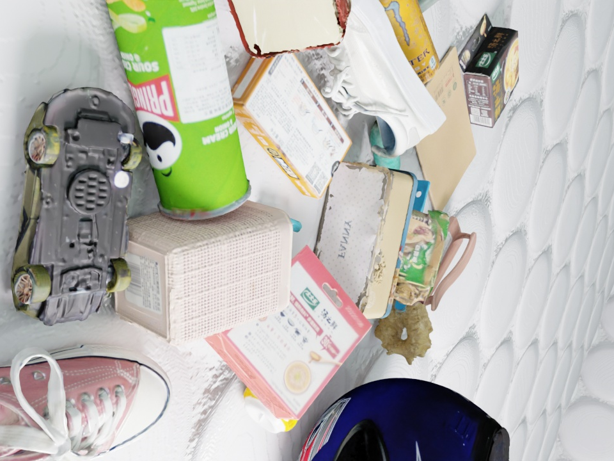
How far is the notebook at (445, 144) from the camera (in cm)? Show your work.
Endpoints: (454, 47), (435, 209)
Real size ≈ 23.9 cm
Apparent size = √((454 - 435)² + (209 - 47)²) = 163 px
Focal length ≈ 590 px
Depth = focal length × real size / apparent size = 590 × 23.9 / 163 = 86.5 cm
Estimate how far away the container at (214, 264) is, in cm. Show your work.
Endpoints: (114, 293), (288, 293)
Real size ≈ 13.6 cm
Apparent size = 288 - 114 = 174 px
Depth = focal length × real size / apparent size = 590 × 13.6 / 174 = 46.1 cm
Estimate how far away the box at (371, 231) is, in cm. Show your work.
Endpoints: (398, 171), (367, 319)
Real size ≈ 16.7 cm
Apparent size = √((398 - 367)² + (319 - 171)²) = 151 px
Depth = focal length × real size / apparent size = 590 × 16.7 / 151 = 65.3 cm
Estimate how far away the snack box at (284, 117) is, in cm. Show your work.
Endpoints: (246, 64), (334, 169)
Real size ≈ 13.0 cm
Apparent size = √((334 - 246)² + (169 - 64)²) = 137 px
Depth = focal length × real size / apparent size = 590 × 13.0 / 137 = 56.0 cm
